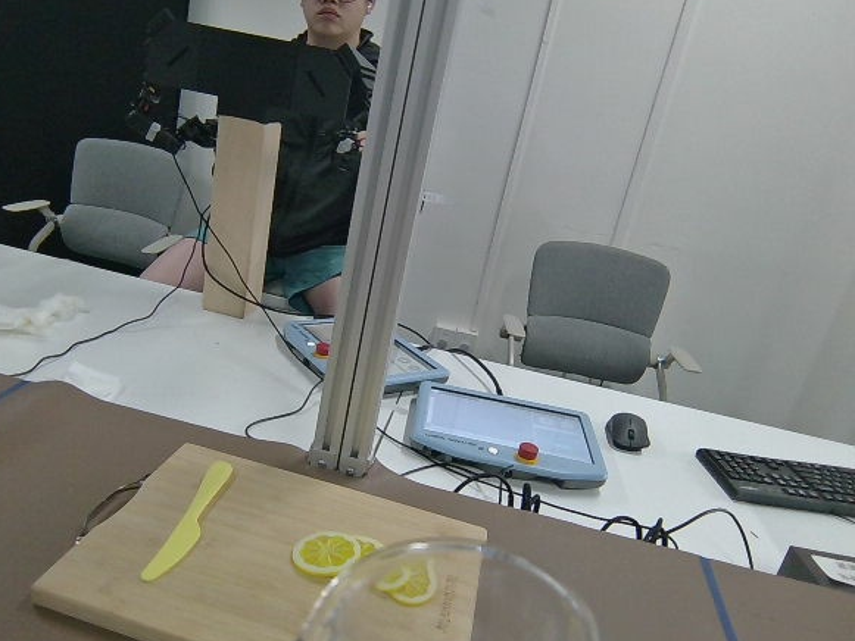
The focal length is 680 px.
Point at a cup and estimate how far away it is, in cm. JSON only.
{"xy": [440, 593], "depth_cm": 22.7}
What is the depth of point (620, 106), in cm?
235.6
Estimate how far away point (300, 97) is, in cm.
124.7
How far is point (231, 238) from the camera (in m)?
1.37
